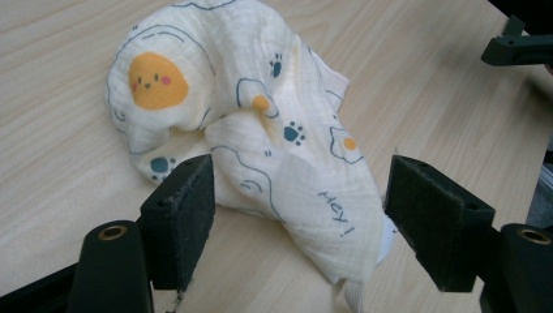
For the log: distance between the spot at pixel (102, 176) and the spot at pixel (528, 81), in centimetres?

41.4 centimetres

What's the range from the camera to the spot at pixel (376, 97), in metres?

0.241 metres

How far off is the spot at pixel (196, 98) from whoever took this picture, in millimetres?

159 millimetres

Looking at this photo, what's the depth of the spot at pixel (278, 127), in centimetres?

15.9 centimetres

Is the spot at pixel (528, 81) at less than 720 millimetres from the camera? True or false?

True

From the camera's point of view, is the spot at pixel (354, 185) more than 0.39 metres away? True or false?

False

